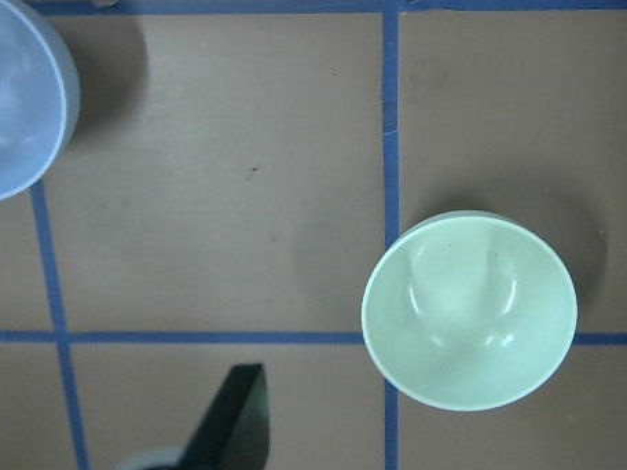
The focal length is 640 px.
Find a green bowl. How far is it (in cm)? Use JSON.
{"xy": [469, 307], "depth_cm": 45.4}
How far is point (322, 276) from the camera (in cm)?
45.6
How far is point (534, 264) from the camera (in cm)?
42.0
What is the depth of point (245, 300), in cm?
46.2
